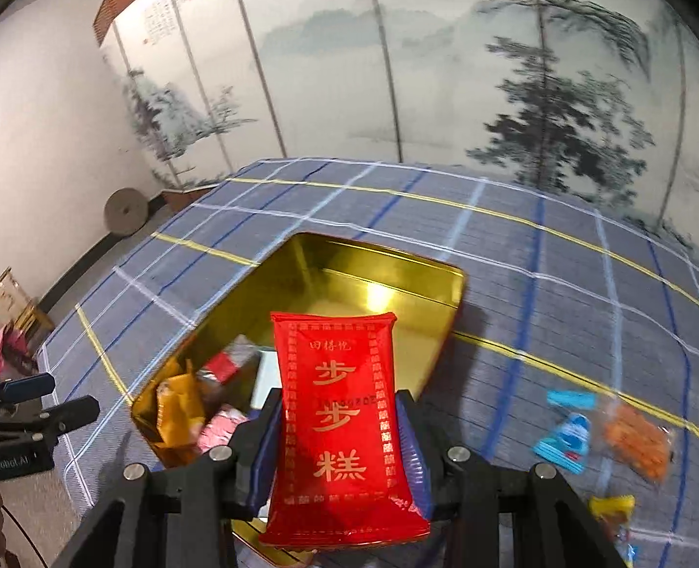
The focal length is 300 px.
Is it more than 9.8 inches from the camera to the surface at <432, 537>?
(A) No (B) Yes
A

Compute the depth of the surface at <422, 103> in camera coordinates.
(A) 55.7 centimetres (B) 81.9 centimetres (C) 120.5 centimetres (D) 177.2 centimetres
B

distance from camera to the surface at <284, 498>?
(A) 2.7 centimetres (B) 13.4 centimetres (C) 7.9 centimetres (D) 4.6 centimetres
C

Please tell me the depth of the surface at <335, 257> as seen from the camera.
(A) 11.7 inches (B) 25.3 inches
A

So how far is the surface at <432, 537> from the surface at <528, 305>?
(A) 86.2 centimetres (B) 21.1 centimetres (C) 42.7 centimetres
B

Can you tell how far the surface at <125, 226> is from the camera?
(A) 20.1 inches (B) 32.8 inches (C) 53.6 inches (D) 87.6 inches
D

